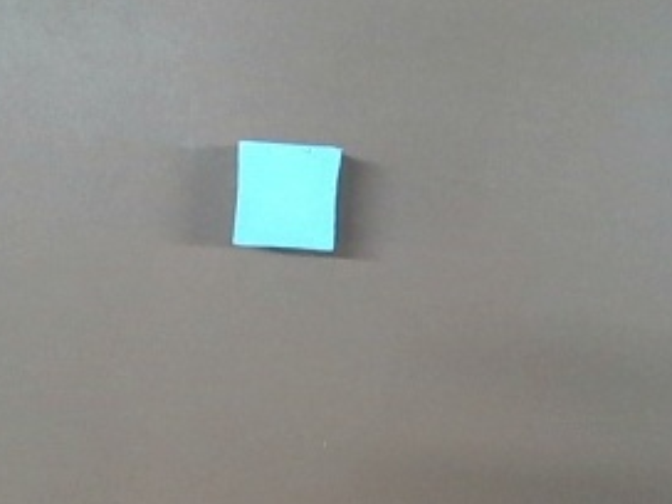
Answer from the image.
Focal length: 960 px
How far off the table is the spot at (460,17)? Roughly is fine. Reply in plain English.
Its height is 0 inches.
